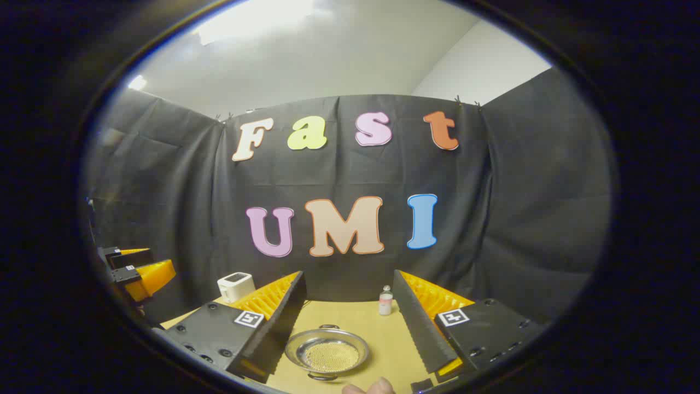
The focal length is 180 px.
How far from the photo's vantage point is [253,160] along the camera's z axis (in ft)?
2.892

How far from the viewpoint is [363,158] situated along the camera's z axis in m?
0.869

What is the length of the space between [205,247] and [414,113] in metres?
1.559

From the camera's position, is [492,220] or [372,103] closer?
[492,220]

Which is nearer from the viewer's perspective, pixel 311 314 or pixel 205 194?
pixel 311 314

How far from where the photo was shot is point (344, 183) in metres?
0.858

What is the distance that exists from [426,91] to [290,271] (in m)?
2.357

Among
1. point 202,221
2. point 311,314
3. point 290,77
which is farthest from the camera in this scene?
point 290,77

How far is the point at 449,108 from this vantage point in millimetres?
892

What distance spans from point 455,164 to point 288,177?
91.4cm

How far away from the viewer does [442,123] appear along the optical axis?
872mm

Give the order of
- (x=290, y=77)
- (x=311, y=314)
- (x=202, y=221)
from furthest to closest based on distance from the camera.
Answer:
(x=290, y=77)
(x=202, y=221)
(x=311, y=314)

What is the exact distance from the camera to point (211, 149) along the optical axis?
0.906 meters

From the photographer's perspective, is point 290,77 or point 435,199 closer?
point 435,199

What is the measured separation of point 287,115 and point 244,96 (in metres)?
1.153

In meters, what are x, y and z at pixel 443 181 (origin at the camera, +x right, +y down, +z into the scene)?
(0.488, -0.117, 0.828)

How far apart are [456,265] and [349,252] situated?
587mm

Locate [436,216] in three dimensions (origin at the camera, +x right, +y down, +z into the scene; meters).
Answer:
(0.432, 0.088, 0.810)

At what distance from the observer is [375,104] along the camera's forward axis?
920mm

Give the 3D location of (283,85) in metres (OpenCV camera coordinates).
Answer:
(-0.742, -1.456, 1.429)

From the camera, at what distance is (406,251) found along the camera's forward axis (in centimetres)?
80.7

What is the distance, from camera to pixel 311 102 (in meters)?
0.926

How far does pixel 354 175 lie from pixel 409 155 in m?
0.317
